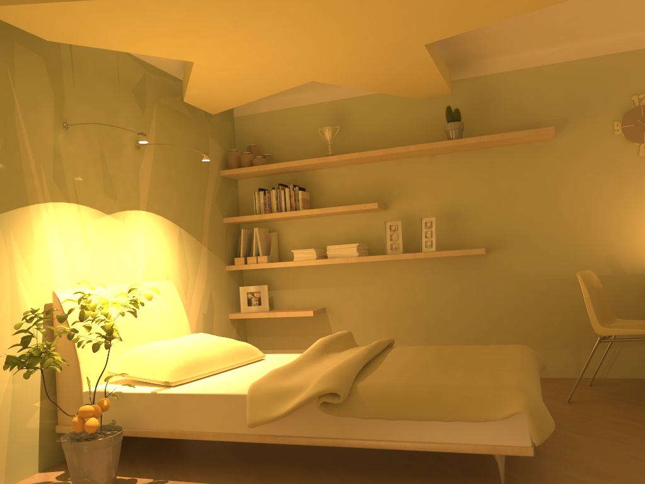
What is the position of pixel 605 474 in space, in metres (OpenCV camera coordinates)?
(1.16, 0.95, 2.29)

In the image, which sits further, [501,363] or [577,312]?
[577,312]

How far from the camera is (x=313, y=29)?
2.90 metres

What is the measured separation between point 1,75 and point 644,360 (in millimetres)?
4304

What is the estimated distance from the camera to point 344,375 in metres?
2.32

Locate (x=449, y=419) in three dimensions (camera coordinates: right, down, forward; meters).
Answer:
(0.48, 0.68, 2.13)

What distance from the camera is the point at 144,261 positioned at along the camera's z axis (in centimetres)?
366

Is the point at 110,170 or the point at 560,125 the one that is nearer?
the point at 110,170

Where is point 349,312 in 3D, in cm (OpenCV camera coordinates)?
(23, 58, 461)

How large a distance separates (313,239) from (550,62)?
227 centimetres

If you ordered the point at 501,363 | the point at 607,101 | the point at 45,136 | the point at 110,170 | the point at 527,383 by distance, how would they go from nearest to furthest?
the point at 527,383
the point at 501,363
the point at 45,136
the point at 110,170
the point at 607,101

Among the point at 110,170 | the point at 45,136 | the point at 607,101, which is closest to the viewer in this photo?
the point at 45,136

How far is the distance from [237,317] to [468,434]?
9.08 ft

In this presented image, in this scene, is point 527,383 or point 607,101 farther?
point 607,101

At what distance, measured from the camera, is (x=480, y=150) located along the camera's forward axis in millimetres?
4278

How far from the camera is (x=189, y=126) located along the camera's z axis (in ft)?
14.1

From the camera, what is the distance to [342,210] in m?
4.33

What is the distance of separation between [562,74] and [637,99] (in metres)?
0.54

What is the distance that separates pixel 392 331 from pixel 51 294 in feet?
8.39

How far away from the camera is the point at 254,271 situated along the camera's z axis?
4901mm

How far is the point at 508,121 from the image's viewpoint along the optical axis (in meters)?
4.22

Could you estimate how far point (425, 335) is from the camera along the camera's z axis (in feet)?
14.4

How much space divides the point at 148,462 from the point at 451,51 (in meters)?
3.29
